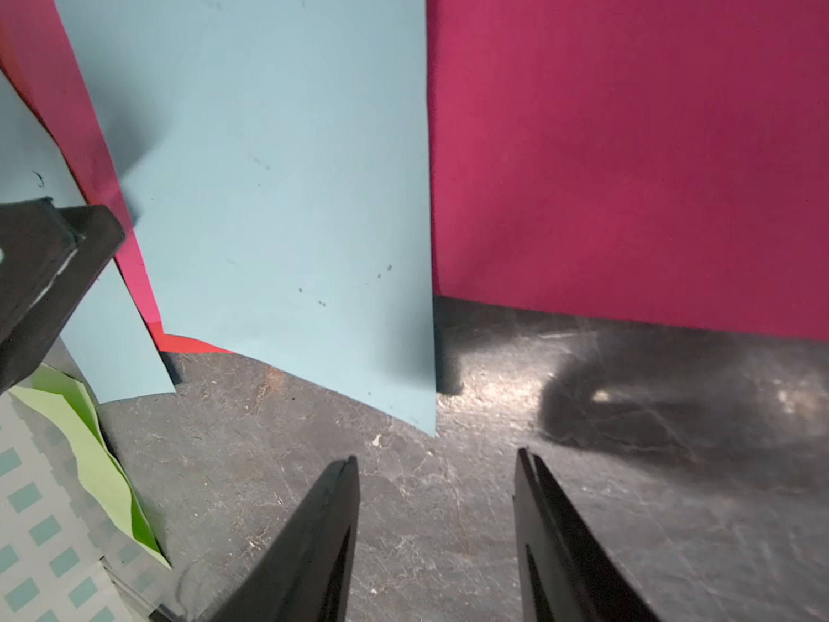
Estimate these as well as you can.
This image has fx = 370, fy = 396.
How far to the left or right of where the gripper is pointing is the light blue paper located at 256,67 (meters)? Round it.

left 0.05 meters

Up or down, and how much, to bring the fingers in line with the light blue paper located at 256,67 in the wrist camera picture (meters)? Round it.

up 0.09 meters

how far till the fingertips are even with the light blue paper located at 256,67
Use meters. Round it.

around 0.06 meters

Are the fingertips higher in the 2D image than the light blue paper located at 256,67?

no

